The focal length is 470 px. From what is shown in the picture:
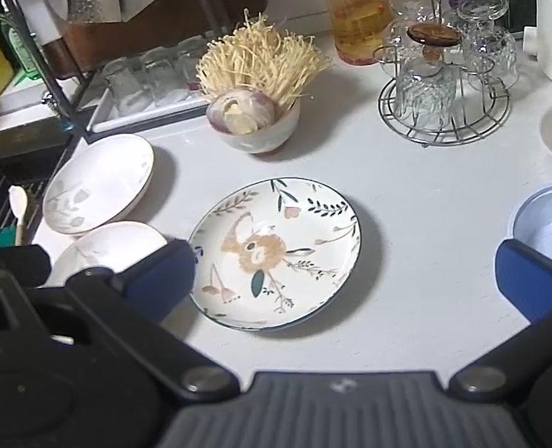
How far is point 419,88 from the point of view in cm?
46.7

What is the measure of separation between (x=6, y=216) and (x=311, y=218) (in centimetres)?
67.1

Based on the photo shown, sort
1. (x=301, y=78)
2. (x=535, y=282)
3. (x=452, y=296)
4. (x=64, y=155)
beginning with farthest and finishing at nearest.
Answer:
(x=64, y=155)
(x=301, y=78)
(x=452, y=296)
(x=535, y=282)

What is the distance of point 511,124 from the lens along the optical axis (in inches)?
19.74

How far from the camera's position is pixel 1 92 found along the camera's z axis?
93.5cm

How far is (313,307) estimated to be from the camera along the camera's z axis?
1.412 feet

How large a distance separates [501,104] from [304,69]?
0.835 feet

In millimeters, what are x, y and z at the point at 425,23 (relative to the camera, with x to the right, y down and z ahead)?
(160, -215, 455)

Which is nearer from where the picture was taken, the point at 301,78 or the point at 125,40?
the point at 301,78

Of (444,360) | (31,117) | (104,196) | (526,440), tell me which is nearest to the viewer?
(526,440)

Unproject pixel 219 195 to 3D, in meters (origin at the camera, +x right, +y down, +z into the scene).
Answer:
(-0.070, -0.034, 0.578)

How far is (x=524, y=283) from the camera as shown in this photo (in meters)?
0.107

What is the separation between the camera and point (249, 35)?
1.843 feet

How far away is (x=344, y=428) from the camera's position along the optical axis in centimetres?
5.2

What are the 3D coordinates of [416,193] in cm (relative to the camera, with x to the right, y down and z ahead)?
(15.0, -3.0, 48.8)

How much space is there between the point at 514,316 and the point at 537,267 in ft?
1.031

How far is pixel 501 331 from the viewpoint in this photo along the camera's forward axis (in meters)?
0.366

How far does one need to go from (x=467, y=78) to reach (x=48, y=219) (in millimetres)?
567

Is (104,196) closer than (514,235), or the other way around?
(514,235)

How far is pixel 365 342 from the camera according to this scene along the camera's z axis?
0.403 meters

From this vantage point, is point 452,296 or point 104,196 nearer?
point 452,296

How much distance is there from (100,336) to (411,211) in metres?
0.435

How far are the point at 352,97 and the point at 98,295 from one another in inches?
23.05
